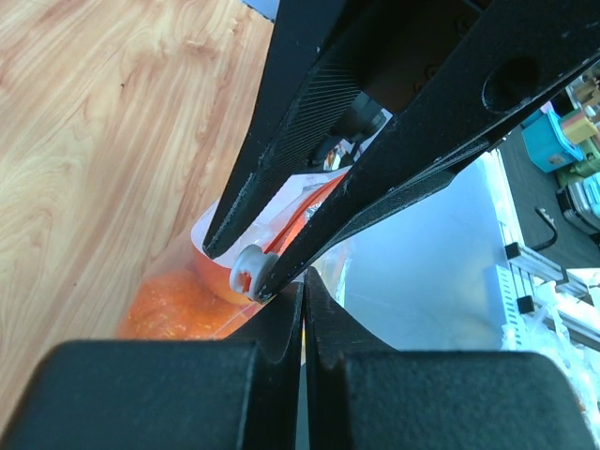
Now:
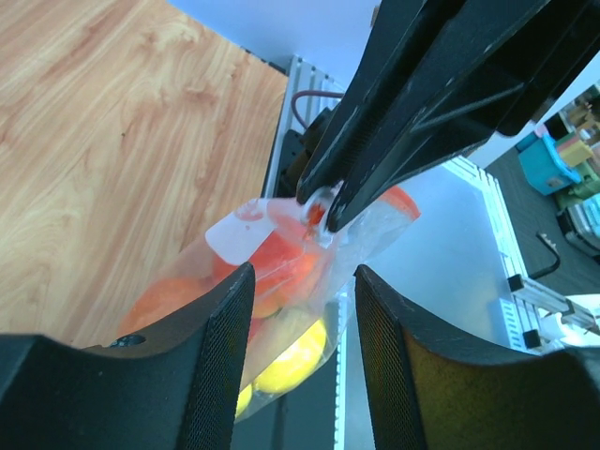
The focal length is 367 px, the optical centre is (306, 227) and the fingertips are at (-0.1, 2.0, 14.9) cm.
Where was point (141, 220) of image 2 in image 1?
[141, 172]
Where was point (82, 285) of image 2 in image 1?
[85, 232]
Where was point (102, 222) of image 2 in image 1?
[103, 171]
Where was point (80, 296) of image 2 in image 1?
[82, 242]
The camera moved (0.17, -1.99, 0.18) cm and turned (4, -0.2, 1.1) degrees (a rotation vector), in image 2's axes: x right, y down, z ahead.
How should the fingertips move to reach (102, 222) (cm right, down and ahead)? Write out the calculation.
In image 1: (103, 171)
Lens distortion: small
Without the rotation = (103, 171) rotated by (-4, 0.2, -1.1) degrees = (105, 201)
Parallax in y = 201 − 222 = -21 px
Pixels from centre = 201 − 227 = -26 px
Depth = (focal length × move down − pixels from centre × move ahead) / parallax = (367 × (-1.99) − (-26) × 0.18) / (-21) = (-730.33 − (-4.68)) / (-21) = -725.65 / (-21) = 34.6 cm
Right of the camera ≈ -19.5 cm
Down from the camera ≈ -0.5 cm
From the fingertips = (right, down, depth) − fingertips = (-19.5, -0.5, 34.6) − (-0.1, 2.0, 14.9) = (-19.4, -2.5, 19.7) cm
Between the fingers? no
